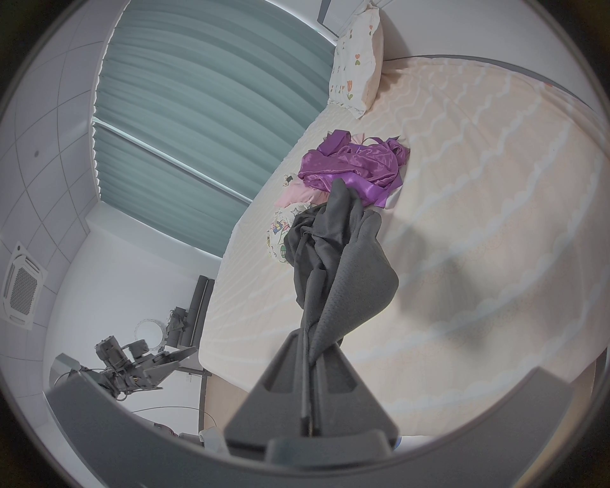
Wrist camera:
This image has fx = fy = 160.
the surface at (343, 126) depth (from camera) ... 56.5 cm
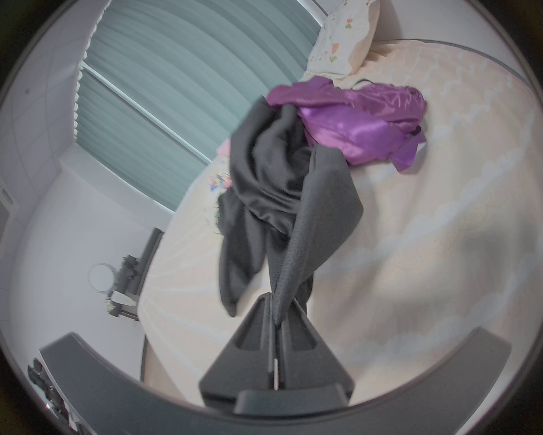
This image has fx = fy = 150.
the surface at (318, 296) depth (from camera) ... 11.8 cm
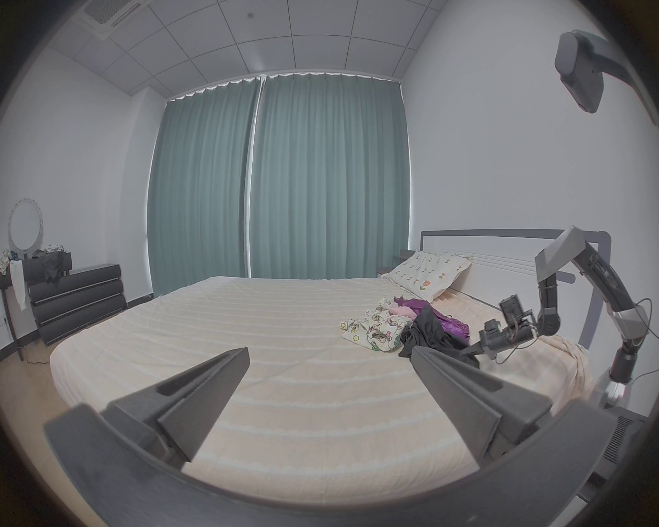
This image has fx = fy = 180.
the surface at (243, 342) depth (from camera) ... 56.6 cm
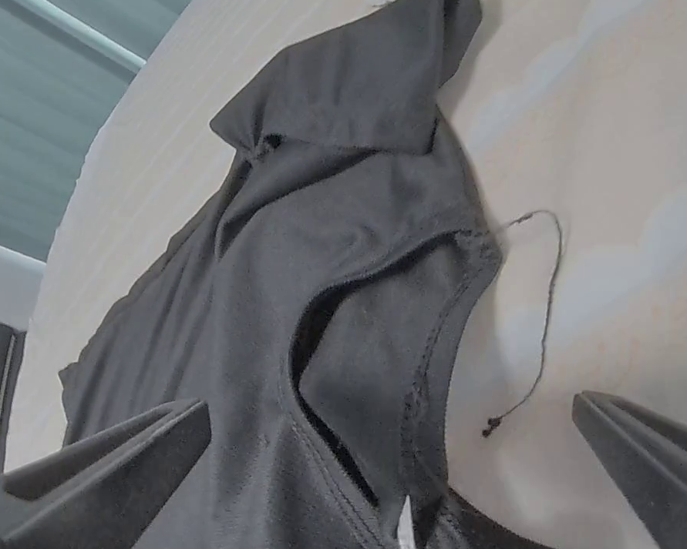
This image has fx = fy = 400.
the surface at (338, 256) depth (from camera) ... 15.6 cm
